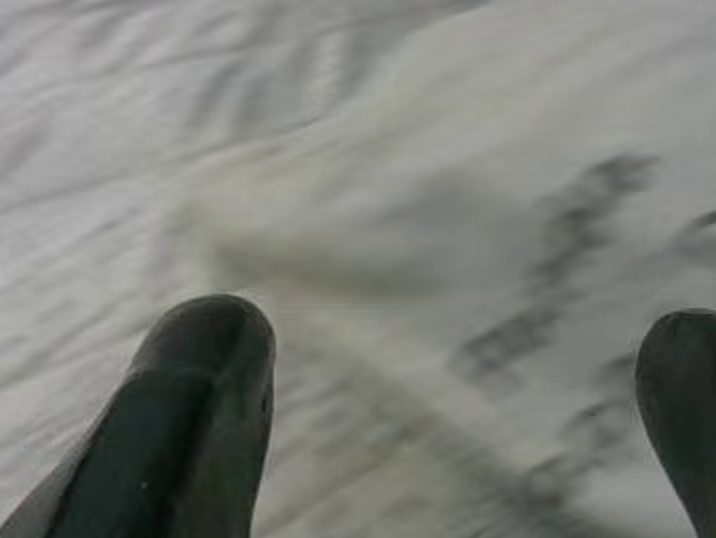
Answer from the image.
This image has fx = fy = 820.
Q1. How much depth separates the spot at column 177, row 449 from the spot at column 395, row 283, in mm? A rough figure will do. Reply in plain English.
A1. Around 232 mm, I think.

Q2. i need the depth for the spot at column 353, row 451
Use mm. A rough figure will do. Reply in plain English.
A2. The camera is 284 mm from the spot at column 353, row 451.

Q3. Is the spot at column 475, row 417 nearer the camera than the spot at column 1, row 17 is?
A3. Yes

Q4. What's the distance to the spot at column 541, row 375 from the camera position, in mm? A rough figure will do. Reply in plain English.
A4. Around 269 mm.

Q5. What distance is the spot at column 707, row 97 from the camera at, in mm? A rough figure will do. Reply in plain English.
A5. It's about 259 mm away.

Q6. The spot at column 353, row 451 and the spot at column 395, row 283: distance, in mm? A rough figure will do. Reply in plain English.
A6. Somewhere around 62 mm.

